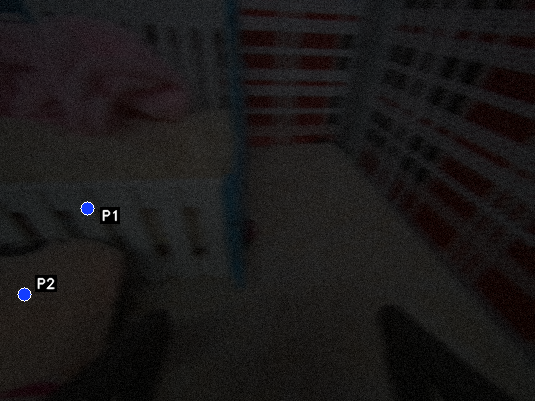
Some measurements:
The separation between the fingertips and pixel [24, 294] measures 13.3 cm.
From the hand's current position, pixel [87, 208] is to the left.
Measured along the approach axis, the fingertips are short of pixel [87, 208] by 8.0 cm.
